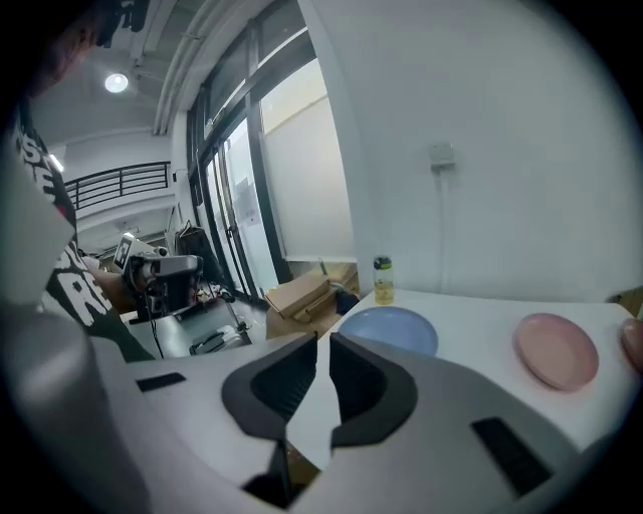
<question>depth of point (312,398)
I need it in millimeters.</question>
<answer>248 millimeters</answer>
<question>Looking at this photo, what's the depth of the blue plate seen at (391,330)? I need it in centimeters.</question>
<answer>39.5 centimeters</answer>
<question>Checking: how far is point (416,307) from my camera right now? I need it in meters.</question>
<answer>0.463 meters</answer>
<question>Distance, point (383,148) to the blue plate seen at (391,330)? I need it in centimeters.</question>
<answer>63.9 centimeters</answer>
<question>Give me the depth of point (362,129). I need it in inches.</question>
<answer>19.5 inches</answer>
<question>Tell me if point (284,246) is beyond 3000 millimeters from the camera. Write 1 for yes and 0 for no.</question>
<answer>0</answer>
